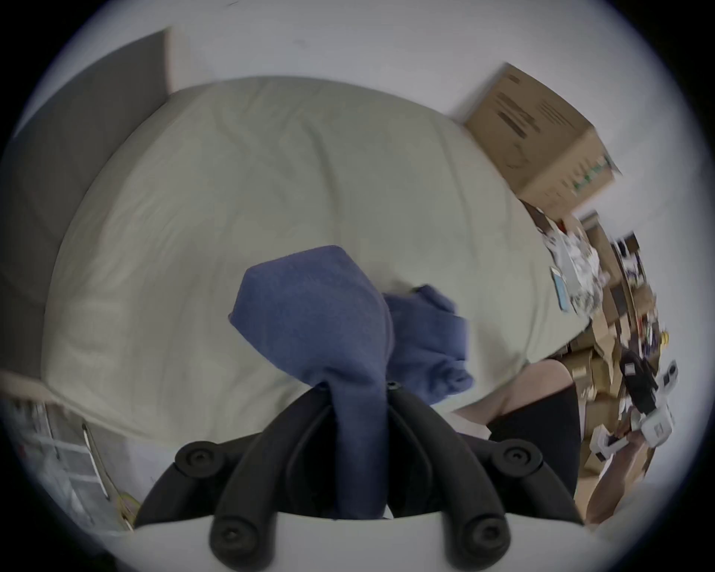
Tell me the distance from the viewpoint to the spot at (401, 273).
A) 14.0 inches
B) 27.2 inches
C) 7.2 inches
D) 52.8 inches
A) 14.0 inches
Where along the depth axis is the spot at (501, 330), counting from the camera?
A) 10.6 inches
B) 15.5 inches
B) 15.5 inches
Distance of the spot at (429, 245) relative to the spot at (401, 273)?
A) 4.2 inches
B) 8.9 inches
A) 4.2 inches
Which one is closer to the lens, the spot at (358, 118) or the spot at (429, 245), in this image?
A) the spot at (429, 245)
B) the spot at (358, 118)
A) the spot at (429, 245)
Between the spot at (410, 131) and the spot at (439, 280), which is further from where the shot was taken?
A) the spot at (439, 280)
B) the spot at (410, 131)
B) the spot at (410, 131)
